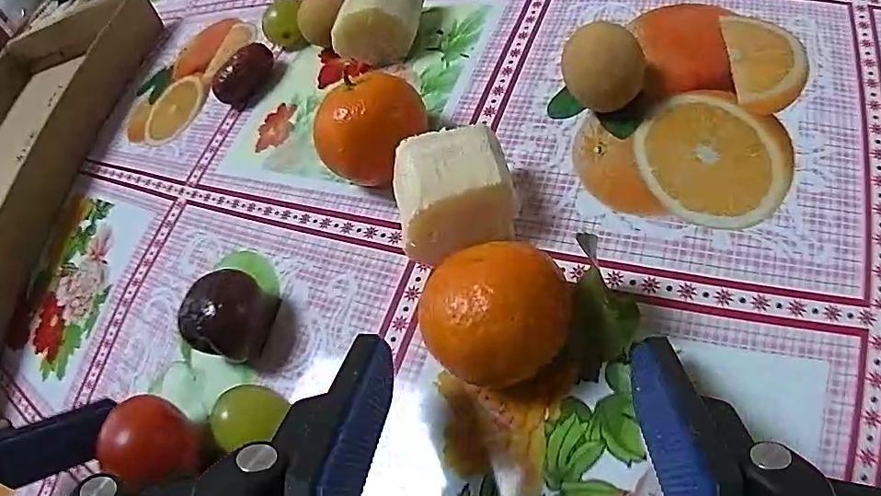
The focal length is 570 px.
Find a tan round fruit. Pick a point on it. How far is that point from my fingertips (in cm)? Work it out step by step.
Where the fingertips would meet: pixel (512, 358), depth ≈ 12.9 cm
Tan round fruit: pixel (602, 64), depth ≈ 15.9 cm
Ahead = object depth − fingertip depth = 15.9 − 12.9 = 3.0 cm
Right of the fingertips ≈ 2.6 cm
Down from the fingertips ≈ -7.6 cm
Total distance = √(ahead² + right² + down²) = √(3.0² + 2.6² + (-7.6)²) = 8.6 cm
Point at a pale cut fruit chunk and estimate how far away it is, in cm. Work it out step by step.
Location: (454, 185)
Edges: (398, 204), (513, 184)
Size in pixels = √((513 − 398)² + (204 − 184)²) = 117 px
True size ≈ 2.9 cm
Distance from the camera = focal length × true size / size in pixels = 570 × 2.9 / 117 = 14.1 cm
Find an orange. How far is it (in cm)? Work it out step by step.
Location: (495, 309)
Edges: (418, 314), (571, 314)
Size in pixels = 571 − 418 = 153 px
True size ≈ 3.3 cm
Distance from the camera = focal length × true size / size in pixels = 570 × 3.3 / 153 = 12.3 cm
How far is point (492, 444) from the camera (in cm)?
12.6
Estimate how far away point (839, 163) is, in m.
0.141
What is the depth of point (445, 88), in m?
0.198
